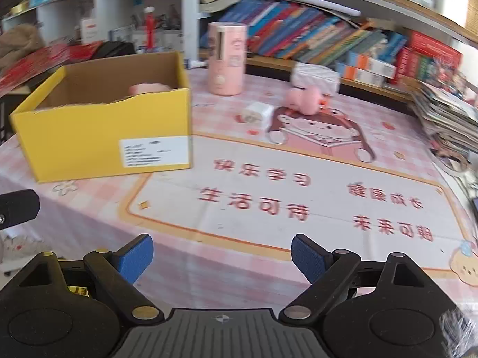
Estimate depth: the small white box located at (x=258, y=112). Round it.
roughly 45 cm

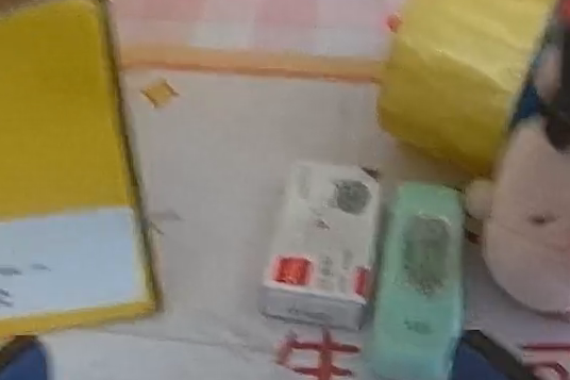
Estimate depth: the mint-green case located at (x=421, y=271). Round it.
roughly 23 cm

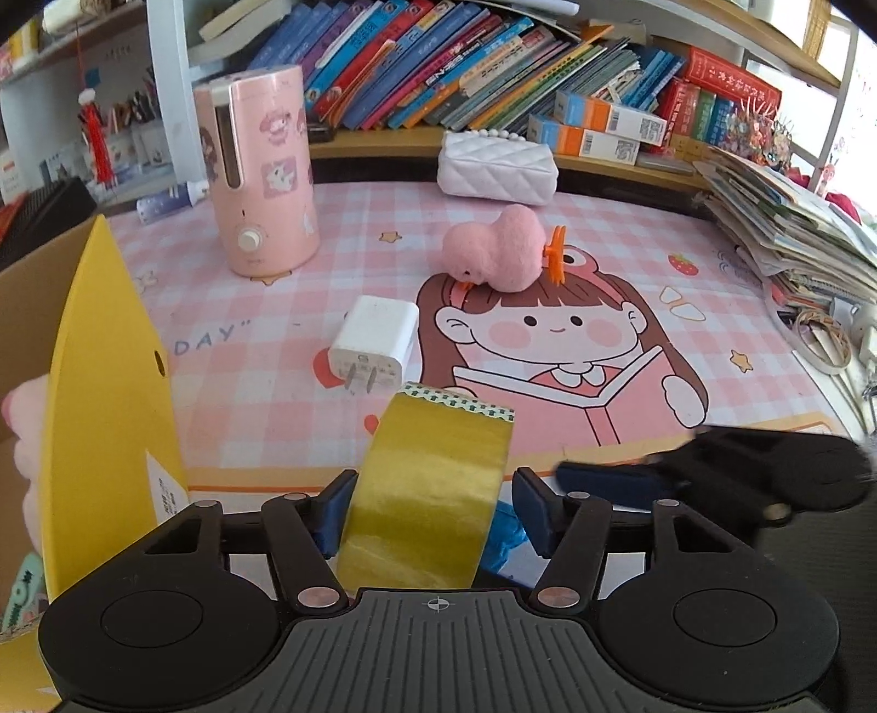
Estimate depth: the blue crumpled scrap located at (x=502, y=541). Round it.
roughly 15 cm

